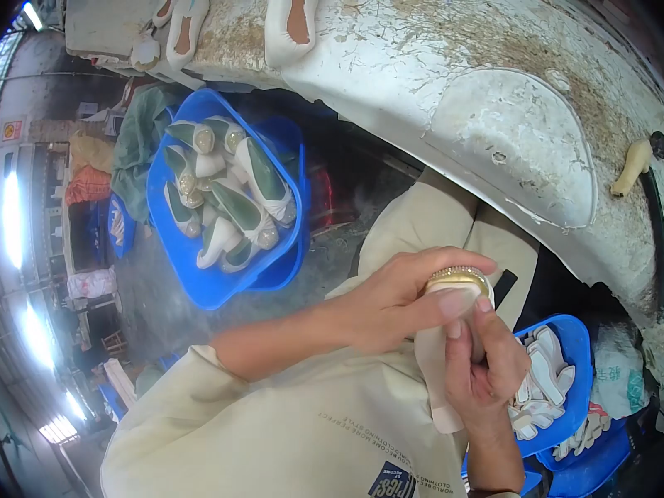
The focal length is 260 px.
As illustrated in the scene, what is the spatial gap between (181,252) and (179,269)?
0.061 m

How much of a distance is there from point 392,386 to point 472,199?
0.326 m

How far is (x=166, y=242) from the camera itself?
79.7 centimetres

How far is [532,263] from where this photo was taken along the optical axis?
32.8cm

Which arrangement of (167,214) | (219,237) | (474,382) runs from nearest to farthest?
(474,382) → (219,237) → (167,214)

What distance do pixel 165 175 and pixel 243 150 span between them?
44.3cm

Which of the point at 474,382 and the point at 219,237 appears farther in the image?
the point at 219,237

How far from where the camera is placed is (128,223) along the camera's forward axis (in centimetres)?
193.9

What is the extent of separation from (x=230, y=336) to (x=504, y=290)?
1.246 feet

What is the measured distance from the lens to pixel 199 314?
163.6cm

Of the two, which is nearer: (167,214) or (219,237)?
(219,237)

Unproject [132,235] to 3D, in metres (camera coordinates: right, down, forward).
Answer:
(-2.028, -0.151, 2.008)

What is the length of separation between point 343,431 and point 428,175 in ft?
1.247

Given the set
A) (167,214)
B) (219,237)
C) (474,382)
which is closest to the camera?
(474,382)

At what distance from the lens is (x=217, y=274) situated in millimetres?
805

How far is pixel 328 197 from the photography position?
32.42 inches

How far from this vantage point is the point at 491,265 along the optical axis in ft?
0.639

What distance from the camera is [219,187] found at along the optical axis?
23.25 inches

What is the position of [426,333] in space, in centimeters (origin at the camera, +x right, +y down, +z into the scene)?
(8.7, 7.7, 21.4)

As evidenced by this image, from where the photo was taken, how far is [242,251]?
0.711 m

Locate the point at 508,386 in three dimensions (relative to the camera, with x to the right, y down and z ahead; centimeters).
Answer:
(13.2, 10.1, 13.6)

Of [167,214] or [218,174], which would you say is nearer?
[218,174]

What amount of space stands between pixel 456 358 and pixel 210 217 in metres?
0.814
